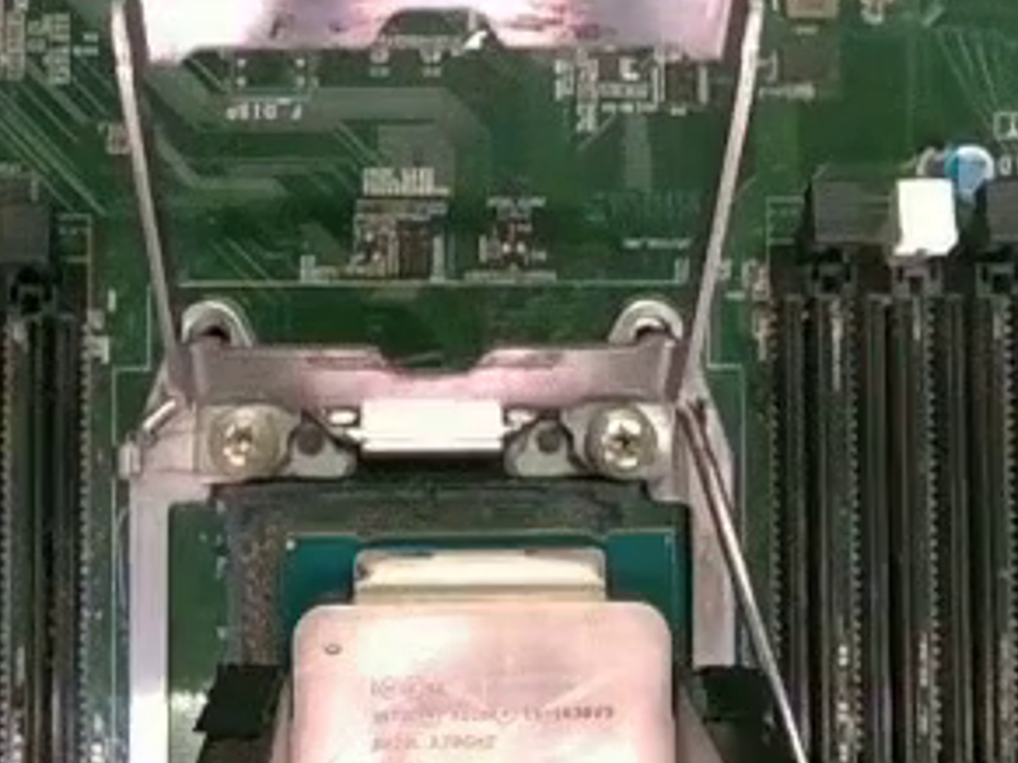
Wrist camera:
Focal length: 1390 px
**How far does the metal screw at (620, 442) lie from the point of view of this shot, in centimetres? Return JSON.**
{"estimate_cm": 17.0}

